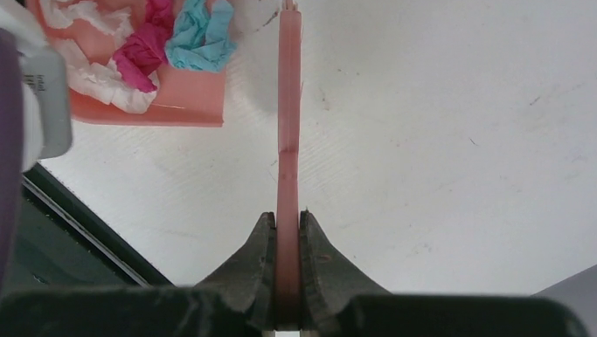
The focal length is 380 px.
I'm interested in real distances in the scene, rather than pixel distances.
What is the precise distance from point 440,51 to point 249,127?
0.584ft

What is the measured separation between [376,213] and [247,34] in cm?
22.2

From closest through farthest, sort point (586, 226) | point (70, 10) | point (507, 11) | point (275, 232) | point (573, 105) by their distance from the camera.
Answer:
point (275, 232), point (70, 10), point (507, 11), point (573, 105), point (586, 226)

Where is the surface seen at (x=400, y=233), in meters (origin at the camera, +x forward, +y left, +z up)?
(0.422, -0.114, -0.073)

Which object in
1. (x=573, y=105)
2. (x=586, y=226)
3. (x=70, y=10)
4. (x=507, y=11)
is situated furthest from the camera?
(x=586, y=226)

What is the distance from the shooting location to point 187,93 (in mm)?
310

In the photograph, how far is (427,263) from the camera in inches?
17.74

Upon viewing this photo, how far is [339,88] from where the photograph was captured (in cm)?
32.9

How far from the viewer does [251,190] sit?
1.194 feet

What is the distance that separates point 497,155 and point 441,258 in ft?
0.459

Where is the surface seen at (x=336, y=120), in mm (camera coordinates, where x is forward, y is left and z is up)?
(342, -34, 44)

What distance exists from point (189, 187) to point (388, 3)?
0.235m

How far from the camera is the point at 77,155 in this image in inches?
12.58

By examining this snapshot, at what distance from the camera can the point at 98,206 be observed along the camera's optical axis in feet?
1.133

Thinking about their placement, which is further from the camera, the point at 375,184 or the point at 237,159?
the point at 375,184

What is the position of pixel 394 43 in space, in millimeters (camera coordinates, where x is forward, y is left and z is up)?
(317, -80, 105)

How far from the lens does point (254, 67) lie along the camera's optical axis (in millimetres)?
308

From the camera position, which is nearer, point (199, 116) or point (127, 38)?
point (127, 38)

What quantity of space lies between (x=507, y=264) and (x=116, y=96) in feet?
1.570

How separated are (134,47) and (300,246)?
23.1 centimetres

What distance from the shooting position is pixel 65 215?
1.176 ft

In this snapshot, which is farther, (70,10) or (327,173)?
(327,173)

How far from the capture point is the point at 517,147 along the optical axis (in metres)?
0.390
